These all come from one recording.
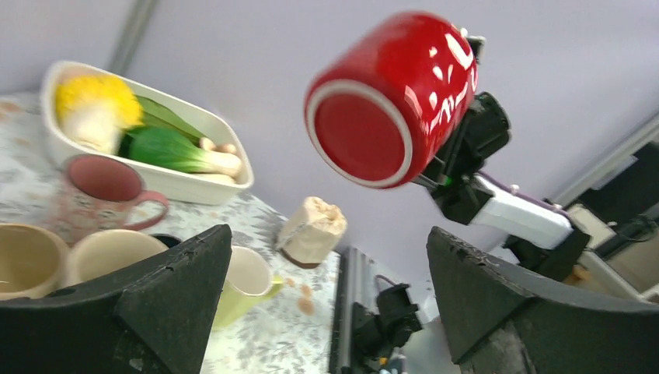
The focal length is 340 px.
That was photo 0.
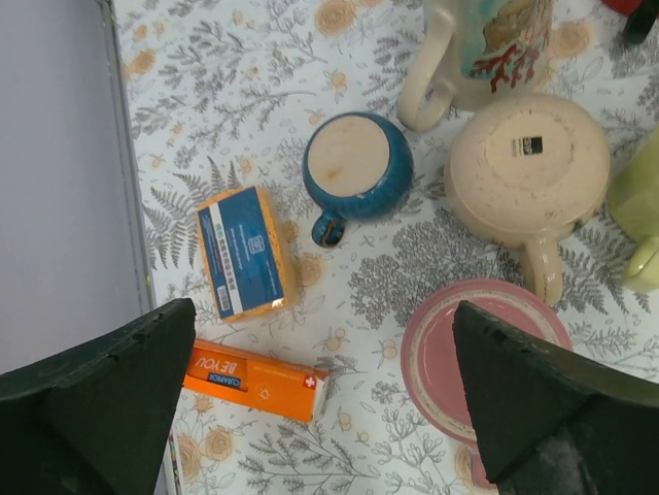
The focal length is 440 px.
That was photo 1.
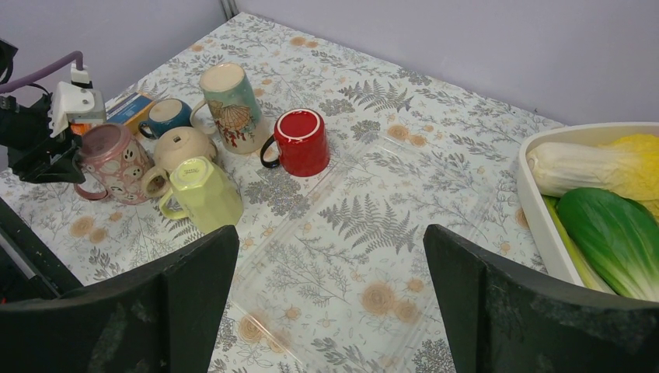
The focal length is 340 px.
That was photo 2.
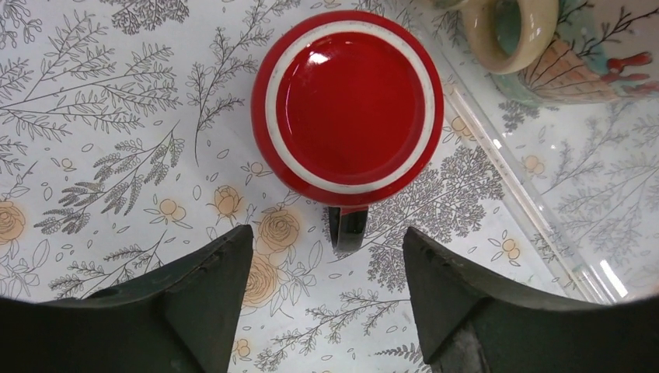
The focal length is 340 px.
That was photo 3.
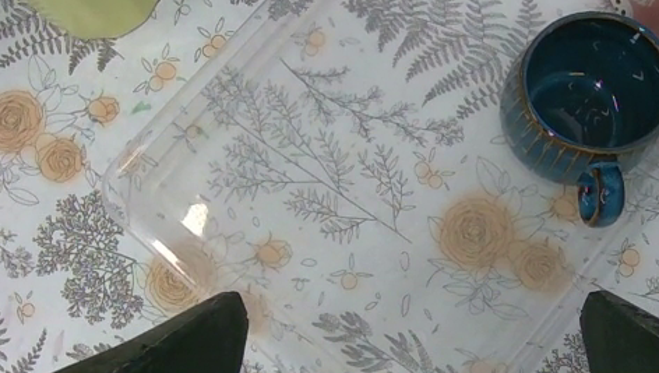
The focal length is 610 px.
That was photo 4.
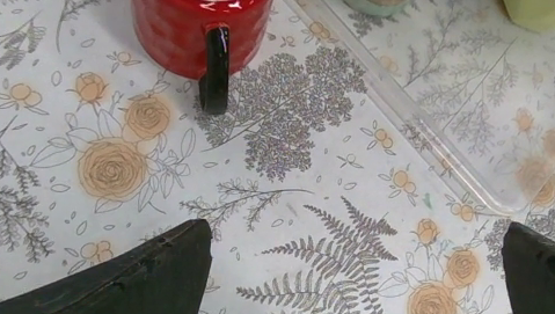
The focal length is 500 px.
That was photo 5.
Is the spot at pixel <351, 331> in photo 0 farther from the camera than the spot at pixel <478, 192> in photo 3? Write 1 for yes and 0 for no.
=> 1
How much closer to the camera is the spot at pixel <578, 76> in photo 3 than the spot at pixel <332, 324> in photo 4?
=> 18.7 cm
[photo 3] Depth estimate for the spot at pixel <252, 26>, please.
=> about 20.8 cm
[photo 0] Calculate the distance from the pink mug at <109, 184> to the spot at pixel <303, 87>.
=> about 47.6 cm
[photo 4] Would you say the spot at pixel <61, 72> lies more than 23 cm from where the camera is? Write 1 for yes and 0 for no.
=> 1
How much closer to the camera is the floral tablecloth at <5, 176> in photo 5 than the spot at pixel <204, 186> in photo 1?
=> 11.4 cm
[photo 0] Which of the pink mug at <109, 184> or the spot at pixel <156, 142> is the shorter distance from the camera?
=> the pink mug at <109, 184>
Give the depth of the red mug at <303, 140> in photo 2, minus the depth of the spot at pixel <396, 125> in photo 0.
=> 34.8 cm
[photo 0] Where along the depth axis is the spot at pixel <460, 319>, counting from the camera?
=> about 10.9 cm
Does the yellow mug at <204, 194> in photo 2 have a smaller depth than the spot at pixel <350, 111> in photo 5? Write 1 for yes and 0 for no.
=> 0
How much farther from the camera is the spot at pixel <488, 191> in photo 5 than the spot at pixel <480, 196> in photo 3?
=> 14.5 cm
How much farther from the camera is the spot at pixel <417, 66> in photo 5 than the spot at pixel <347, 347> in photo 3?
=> 15.4 cm
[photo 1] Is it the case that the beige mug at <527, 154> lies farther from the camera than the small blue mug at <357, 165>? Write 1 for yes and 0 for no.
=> 0
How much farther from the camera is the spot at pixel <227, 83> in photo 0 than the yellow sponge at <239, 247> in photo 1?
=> 41.5 cm
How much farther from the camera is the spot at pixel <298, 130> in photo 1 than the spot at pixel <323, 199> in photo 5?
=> 5.8 cm
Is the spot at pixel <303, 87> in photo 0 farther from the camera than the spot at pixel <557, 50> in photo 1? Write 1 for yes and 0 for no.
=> 1
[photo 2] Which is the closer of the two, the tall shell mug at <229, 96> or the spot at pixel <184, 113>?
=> the tall shell mug at <229, 96>
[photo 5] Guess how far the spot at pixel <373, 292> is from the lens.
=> about 34.2 cm
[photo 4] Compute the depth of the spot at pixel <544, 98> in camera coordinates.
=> about 34.4 cm
